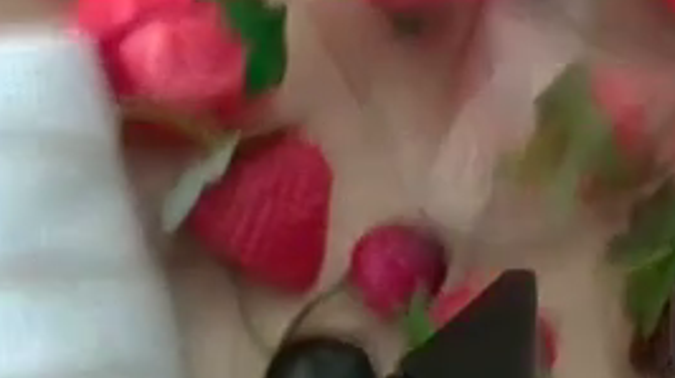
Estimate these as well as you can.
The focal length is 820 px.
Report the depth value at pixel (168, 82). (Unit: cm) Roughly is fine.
19 cm
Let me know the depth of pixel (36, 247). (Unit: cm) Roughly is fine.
17 cm
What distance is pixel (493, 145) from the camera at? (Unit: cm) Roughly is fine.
22 cm
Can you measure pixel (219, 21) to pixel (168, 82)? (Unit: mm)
17 mm
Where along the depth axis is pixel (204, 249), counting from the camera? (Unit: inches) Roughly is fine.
8 in
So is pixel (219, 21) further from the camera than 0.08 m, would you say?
yes
